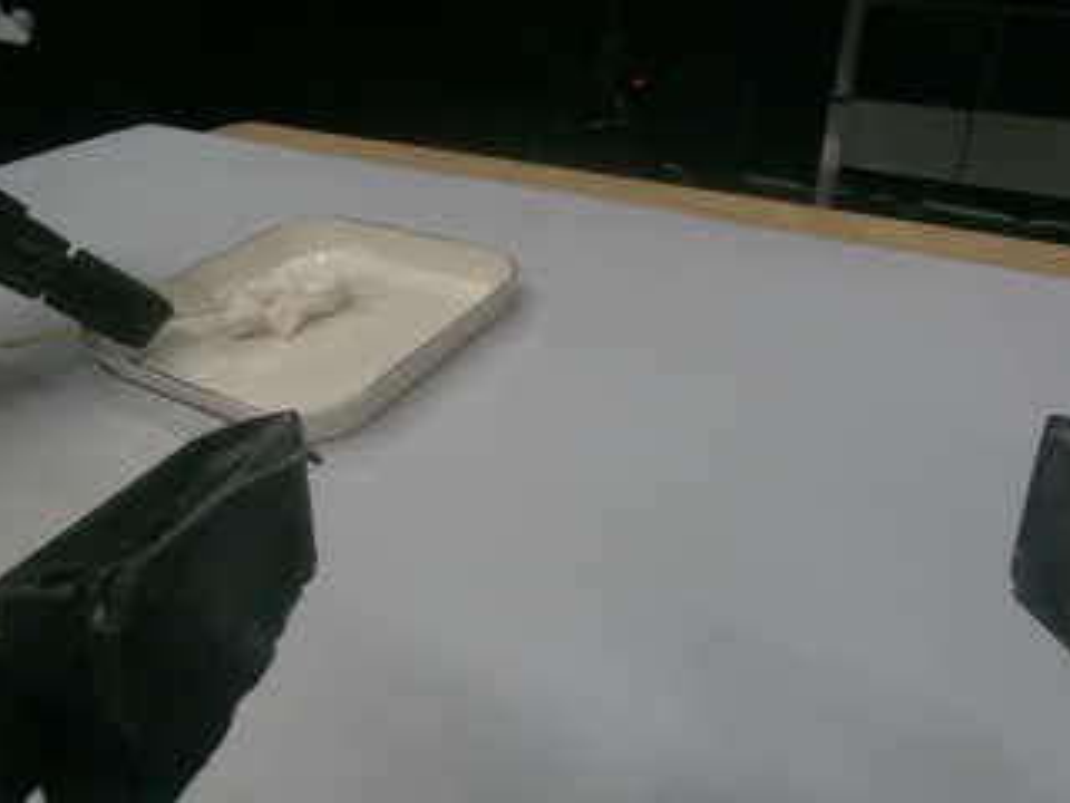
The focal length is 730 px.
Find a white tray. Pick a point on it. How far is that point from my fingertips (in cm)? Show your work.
Where the fingertips would meet: at (644, 443), depth ~ 11.2 cm
White tray: at (329, 373), depth ~ 30.3 cm
Forward = object depth - fingertip depth = 30.3 - 11.2 = 19.1 cm
Right of the fingertips ~ -11.6 cm
Down from the fingertips ~ -1.8 cm
Straight-line distance = sqrt(forward**2 + right**2 + down**2) = sqrt(19.1**2 + (-11.6)**2 + (-1.8)**2) = 22.4 cm
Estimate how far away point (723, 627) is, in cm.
19.9
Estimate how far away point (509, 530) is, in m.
0.231
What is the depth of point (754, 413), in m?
0.278
